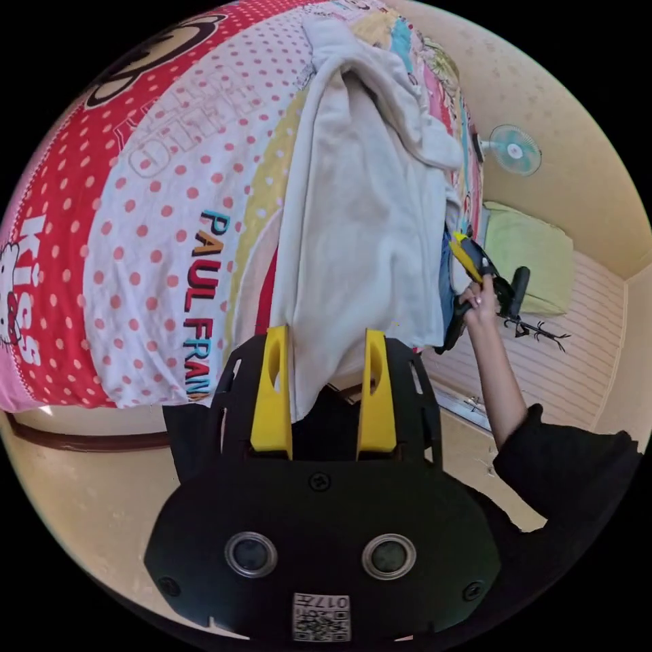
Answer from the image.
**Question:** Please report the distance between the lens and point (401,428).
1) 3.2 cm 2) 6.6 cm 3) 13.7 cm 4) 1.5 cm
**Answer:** 2

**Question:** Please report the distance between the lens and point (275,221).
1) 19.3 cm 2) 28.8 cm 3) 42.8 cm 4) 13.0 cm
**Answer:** 4

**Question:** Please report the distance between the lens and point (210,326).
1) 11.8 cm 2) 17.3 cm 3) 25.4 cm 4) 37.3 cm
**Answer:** 1

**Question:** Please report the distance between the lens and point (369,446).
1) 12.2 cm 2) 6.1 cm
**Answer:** 2

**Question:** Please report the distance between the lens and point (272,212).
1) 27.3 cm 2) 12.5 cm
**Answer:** 2

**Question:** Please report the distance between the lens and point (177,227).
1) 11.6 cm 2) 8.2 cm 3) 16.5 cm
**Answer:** 2

